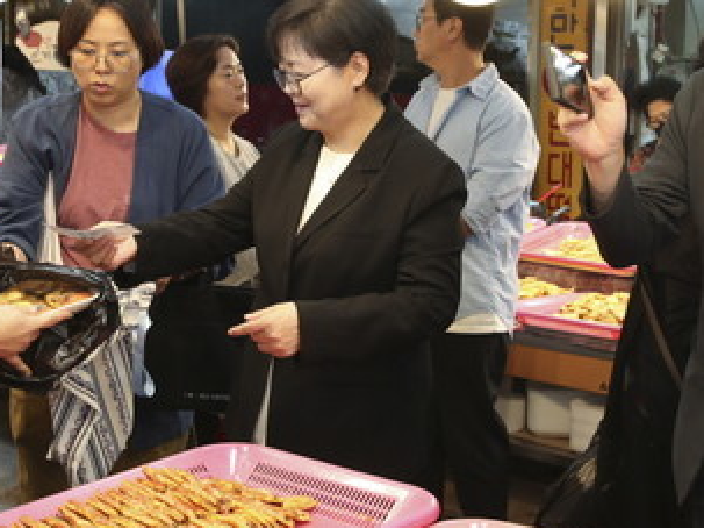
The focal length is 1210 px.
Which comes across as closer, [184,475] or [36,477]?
[184,475]

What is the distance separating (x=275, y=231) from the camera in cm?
304

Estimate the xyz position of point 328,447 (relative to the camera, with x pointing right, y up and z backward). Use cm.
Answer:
(-6, -44, -292)

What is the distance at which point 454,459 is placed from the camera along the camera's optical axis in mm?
4485

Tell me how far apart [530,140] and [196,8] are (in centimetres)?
620

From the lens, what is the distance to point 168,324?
11.2ft

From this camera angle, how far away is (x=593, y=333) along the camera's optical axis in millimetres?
4987

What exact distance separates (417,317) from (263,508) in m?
0.68

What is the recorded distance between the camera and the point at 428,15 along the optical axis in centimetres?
448

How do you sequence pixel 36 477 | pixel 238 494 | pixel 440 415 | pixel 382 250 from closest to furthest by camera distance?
pixel 238 494
pixel 382 250
pixel 36 477
pixel 440 415

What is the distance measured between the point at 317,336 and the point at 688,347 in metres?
0.81

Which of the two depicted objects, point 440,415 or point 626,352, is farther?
point 440,415

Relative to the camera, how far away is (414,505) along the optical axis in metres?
2.32

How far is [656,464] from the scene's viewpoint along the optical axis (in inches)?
105

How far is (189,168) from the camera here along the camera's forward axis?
3902 millimetres

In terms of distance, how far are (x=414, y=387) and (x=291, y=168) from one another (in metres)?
0.64

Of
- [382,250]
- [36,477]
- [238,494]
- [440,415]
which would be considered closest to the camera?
[238,494]

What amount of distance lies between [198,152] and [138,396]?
0.82 m

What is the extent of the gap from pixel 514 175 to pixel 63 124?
64.3 inches

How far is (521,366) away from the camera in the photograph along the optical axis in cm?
533

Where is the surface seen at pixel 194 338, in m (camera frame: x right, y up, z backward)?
(-0.45, -0.21, -3.44)

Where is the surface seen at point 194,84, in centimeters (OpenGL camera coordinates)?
(-69, 78, -522)

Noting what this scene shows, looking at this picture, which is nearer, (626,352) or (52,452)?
(626,352)
